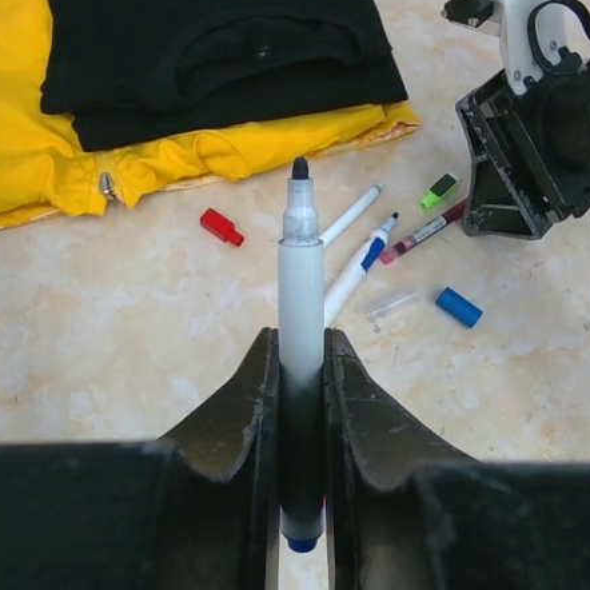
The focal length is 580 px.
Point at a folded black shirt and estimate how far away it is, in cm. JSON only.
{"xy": [222, 42], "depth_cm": 45.7}
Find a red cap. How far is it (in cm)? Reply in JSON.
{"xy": [220, 227], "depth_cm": 41.3}
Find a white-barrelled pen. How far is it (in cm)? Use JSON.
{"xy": [301, 263], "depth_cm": 10.9}
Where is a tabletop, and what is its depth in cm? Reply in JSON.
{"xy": [62, 337], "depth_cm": 38.1}
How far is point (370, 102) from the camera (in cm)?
45.8
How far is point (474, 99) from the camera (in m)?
0.335
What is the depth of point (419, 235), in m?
0.427
